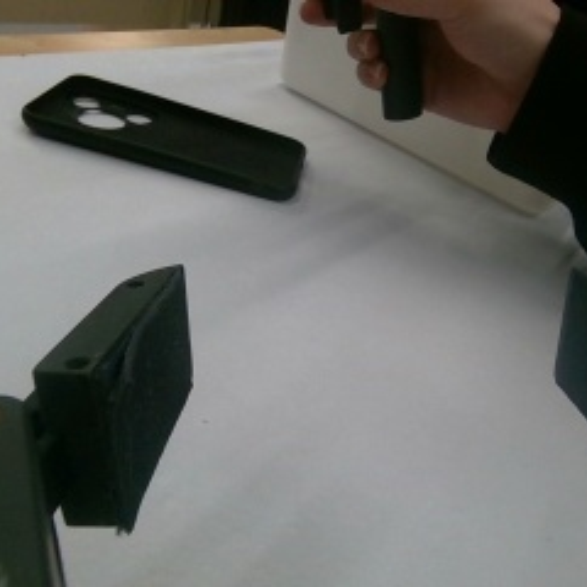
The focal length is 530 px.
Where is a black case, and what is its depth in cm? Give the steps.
Location: (174, 138)
Edge pixels: (36, 98), (298, 171)
Span in the image = sqrt((298 - 36)^2 + (171 - 98)^2) = 272 px
True span: about 16.8 cm
Distance from the camera = focal length * true span / span in the image = 530 * 16.8 / 272 = 32.7 cm
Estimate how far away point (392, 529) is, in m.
0.175
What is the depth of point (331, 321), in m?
0.249
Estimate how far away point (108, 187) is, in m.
0.288
